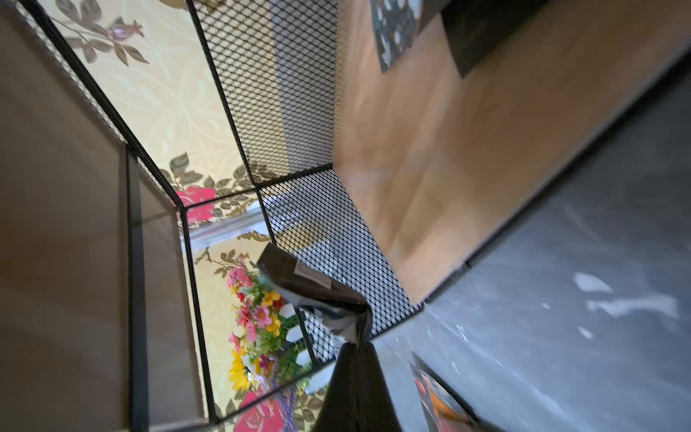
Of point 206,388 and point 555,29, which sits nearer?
point 555,29

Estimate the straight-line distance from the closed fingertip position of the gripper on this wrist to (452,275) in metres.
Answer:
0.083

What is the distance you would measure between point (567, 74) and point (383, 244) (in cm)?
15.0

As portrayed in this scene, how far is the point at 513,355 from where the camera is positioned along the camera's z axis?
131 mm

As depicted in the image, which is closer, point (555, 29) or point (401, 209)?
point (555, 29)

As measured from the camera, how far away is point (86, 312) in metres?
0.090

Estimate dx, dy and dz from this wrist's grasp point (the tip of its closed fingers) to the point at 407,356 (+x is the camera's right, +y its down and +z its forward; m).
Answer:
(0.060, 0.092, 0.170)

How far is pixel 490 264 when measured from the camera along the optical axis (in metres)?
0.127

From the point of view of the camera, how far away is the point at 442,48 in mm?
99

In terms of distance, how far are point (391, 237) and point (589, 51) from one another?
5.48 inches

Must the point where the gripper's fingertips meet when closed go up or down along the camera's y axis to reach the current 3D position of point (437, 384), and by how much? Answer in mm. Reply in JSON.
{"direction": "down", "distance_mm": 89}

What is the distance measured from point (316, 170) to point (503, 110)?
0.190 metres

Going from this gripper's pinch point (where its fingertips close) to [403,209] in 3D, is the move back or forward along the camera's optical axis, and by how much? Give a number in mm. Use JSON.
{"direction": "forward", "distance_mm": 67}

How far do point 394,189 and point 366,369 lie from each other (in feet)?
0.362

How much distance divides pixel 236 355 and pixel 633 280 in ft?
1.586

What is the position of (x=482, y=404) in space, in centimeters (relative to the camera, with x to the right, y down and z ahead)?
(9.0, 12.2, 16.8)

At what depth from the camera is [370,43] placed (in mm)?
139

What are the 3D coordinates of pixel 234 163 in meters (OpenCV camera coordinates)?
(-0.264, -0.111, 0.542)

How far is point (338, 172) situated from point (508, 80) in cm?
17.9

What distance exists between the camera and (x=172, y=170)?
0.487 meters

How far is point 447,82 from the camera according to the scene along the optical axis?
4.03 inches

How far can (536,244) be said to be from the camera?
10.2 cm

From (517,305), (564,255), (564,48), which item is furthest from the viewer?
(517,305)

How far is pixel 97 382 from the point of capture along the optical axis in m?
0.084

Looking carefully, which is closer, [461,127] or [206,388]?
[461,127]

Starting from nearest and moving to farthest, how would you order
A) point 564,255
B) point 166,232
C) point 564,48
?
point 564,48 → point 564,255 → point 166,232

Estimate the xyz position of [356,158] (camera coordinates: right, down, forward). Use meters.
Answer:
(0.003, -0.046, 0.202)
